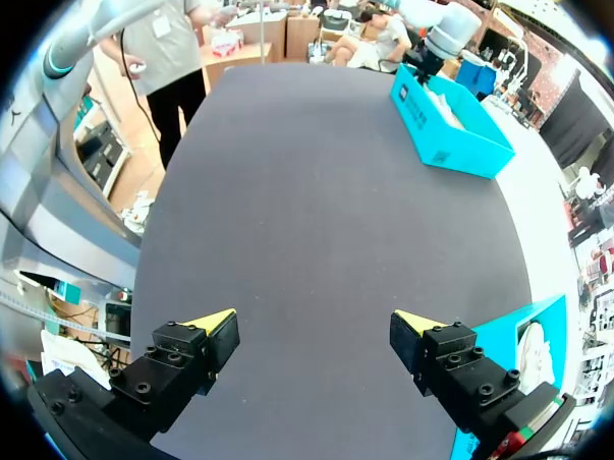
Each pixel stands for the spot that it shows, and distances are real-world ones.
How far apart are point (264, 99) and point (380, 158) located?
1.303 ft

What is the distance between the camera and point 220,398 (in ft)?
0.816

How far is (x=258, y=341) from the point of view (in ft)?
0.980

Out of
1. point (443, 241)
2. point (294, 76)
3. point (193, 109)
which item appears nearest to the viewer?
point (443, 241)

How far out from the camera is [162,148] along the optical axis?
3.065ft

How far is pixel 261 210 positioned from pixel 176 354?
35.0 cm

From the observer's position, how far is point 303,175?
1.434 feet

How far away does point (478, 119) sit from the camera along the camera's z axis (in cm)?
49.7

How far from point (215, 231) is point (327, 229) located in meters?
0.208

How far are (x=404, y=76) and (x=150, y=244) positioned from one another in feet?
2.685

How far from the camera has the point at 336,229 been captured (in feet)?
1.270

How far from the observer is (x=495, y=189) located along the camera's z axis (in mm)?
472

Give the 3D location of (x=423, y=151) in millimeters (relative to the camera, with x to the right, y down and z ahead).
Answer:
(297, -207, 470)

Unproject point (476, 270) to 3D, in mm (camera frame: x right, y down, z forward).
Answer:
(372, 86, 360)

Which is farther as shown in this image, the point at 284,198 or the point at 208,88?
the point at 208,88

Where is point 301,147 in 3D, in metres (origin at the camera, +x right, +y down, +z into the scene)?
(-0.013, -0.193, 0.474)

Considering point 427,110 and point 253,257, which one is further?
point 427,110

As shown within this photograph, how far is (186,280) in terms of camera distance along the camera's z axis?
13.10 inches

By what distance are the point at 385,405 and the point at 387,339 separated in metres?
0.125

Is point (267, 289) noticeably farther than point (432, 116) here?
No

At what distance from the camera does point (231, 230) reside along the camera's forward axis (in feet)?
1.239

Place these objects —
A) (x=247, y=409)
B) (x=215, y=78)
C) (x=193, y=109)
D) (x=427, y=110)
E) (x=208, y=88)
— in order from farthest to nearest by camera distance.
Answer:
(x=208, y=88) → (x=215, y=78) → (x=193, y=109) → (x=427, y=110) → (x=247, y=409)

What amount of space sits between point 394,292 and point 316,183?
25.8 centimetres
